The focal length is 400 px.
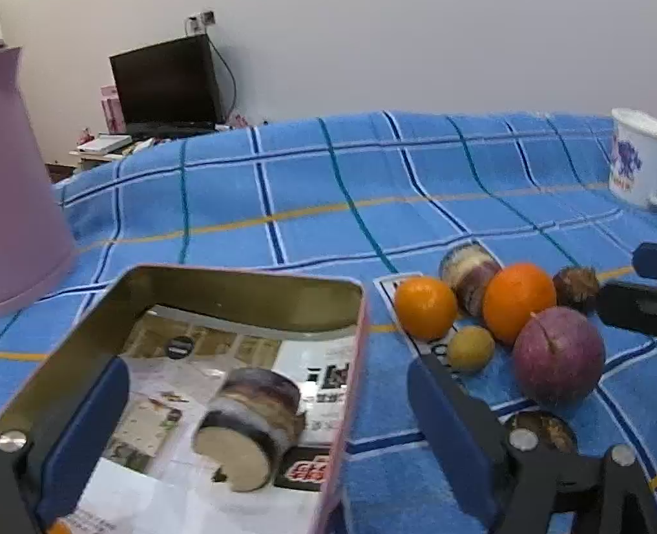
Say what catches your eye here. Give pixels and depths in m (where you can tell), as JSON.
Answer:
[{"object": "white mug", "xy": [642, 163]}, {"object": "pink tin", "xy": [245, 277], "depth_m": 0.216}]

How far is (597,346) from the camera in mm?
158

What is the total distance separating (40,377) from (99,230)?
0.25m

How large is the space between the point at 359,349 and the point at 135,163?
0.34 metres

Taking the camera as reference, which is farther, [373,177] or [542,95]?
[542,95]

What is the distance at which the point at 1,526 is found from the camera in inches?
1.43

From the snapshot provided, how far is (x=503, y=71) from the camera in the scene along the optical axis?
114.2 cm

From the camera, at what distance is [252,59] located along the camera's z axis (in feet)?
5.12

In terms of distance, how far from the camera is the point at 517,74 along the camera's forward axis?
3.692 feet

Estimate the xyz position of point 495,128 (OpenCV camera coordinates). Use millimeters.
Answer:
(207, -161, 427)

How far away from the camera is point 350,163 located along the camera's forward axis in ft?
1.31

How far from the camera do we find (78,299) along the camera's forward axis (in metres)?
0.27

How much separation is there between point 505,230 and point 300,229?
18.4 cm

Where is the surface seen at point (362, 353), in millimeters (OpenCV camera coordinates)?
(16, 38, 173)

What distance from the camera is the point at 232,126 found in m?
1.69

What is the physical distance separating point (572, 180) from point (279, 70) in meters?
1.43

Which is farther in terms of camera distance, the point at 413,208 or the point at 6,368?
the point at 413,208

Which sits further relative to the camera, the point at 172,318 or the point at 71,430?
the point at 172,318
